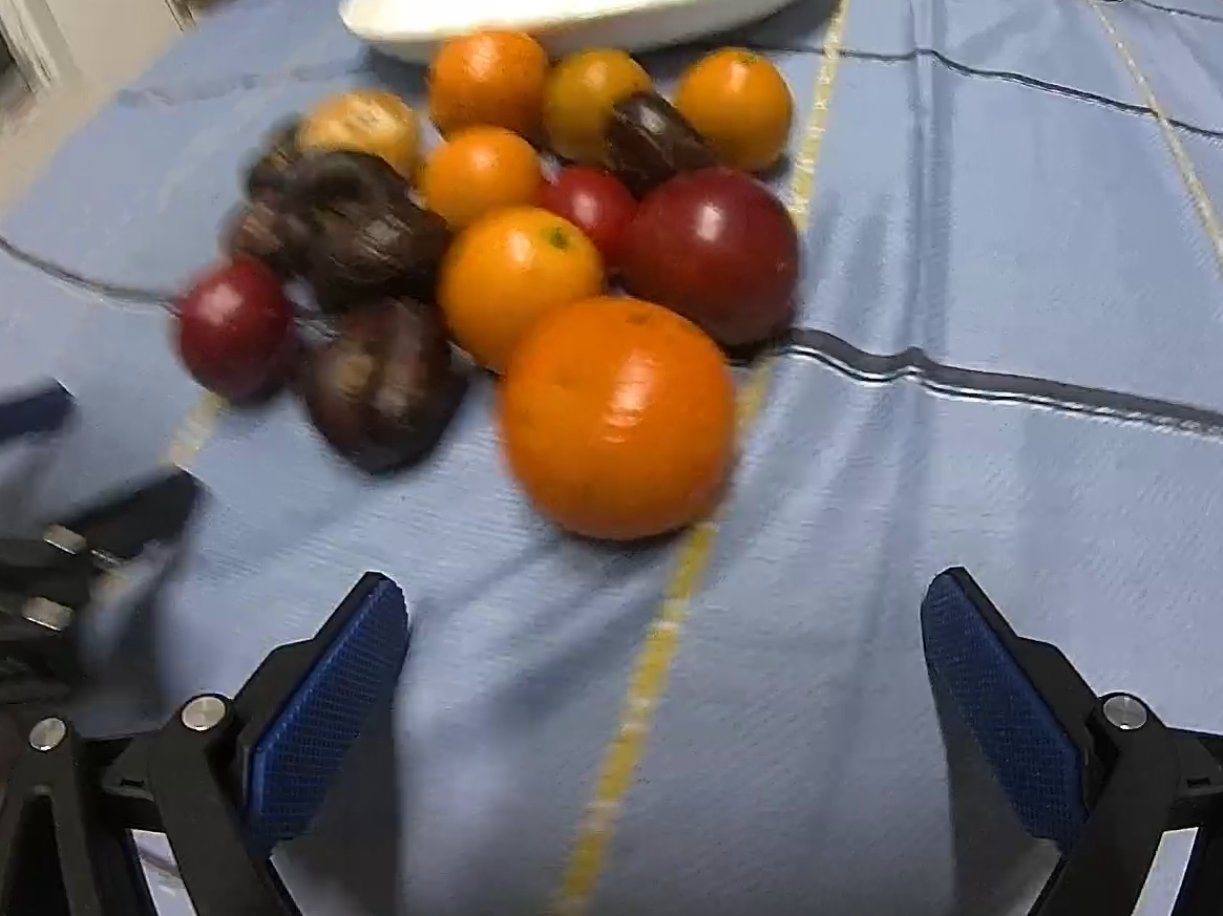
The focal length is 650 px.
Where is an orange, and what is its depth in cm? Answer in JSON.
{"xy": [612, 392], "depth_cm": 10.5}
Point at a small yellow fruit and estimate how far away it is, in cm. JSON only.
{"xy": [367, 123], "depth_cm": 18.3}
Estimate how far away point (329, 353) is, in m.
0.136
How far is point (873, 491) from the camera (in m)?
0.127
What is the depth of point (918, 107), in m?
0.207
